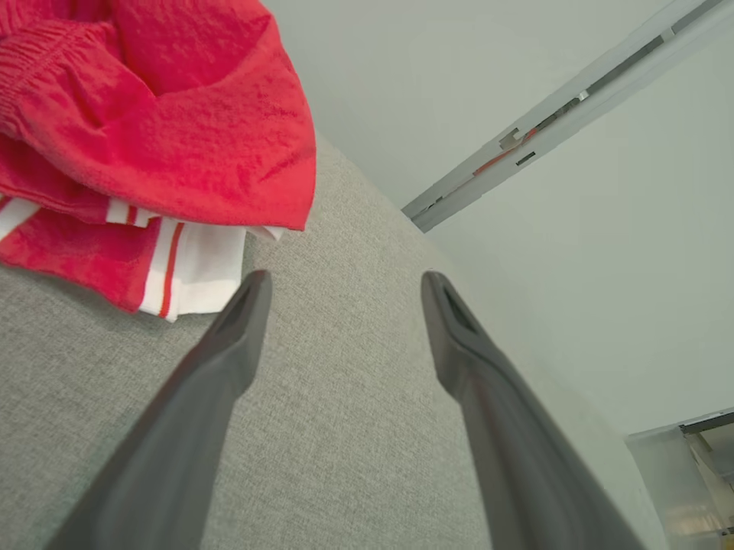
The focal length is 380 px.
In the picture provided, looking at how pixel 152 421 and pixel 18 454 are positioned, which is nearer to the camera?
pixel 152 421

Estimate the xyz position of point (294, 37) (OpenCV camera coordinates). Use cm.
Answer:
(-11.6, -38.5, 57.8)

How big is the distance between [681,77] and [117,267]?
76.4 centimetres

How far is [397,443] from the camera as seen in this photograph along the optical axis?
23.9cm

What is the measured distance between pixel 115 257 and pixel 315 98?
0.573 meters

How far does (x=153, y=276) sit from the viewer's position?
156 millimetres

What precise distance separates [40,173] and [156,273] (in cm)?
5.8

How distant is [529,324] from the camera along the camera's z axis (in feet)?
2.971

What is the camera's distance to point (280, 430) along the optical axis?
0.613ft

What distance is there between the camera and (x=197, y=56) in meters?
0.155

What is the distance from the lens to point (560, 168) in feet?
2.196

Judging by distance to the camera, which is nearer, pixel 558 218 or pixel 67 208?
pixel 67 208

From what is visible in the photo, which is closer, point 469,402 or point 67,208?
point 469,402

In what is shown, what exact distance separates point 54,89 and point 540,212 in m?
0.753

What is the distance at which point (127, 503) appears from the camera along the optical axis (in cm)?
5.0

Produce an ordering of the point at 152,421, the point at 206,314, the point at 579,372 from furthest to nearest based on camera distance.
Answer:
the point at 579,372
the point at 206,314
the point at 152,421

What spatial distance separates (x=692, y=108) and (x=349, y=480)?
735 millimetres

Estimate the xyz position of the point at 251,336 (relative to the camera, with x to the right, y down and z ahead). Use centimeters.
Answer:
(-2.6, 1.4, 8.3)

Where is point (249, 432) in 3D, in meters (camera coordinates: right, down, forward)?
(-0.056, 0.076, 0.175)

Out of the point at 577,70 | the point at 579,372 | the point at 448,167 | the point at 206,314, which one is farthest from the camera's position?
the point at 579,372

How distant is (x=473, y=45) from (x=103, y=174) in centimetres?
60.2

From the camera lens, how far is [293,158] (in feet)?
0.584

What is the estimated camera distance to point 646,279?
0.788 metres
